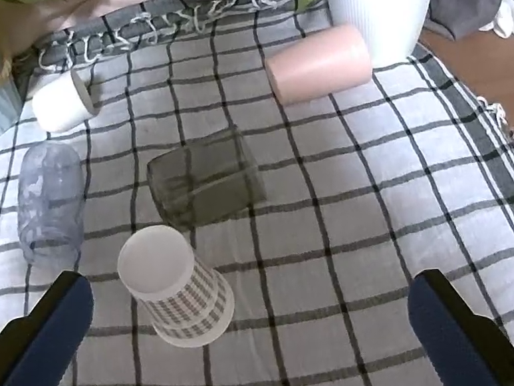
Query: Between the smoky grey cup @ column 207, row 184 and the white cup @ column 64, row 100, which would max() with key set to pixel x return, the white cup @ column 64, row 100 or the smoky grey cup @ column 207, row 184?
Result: The smoky grey cup.
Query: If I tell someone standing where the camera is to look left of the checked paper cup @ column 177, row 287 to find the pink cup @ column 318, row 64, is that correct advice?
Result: No.
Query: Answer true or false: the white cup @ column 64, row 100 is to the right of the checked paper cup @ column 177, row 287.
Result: False.
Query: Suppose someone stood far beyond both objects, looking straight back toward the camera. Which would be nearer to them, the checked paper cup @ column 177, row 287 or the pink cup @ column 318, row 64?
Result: The pink cup.
